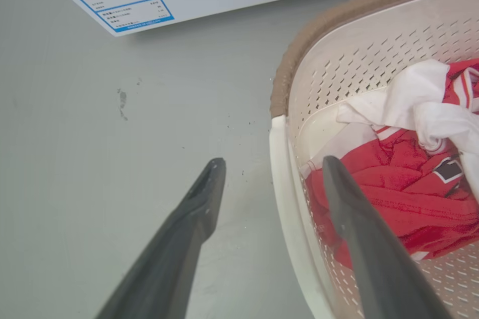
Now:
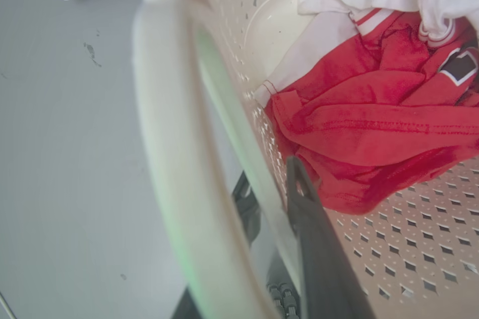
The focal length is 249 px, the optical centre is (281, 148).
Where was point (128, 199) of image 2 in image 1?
[94, 294]
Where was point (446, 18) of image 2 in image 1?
moved
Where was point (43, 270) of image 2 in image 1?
out of view
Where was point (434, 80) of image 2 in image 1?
moved
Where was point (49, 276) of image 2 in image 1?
out of view
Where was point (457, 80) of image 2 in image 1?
moved
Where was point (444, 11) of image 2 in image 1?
moved
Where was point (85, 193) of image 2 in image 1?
[49, 272]
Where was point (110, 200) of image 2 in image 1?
[73, 289]
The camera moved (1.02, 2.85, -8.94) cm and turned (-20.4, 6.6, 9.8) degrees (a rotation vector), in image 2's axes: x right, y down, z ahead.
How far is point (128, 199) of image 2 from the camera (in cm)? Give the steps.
Same point in image 1: (94, 294)
Lens distortion: too large to triangulate
Estimated depth ≈ 42.7 cm
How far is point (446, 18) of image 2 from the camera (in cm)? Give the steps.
Same point in image 1: it moved, so can't triangulate
Estimated depth ≈ 17.1 cm
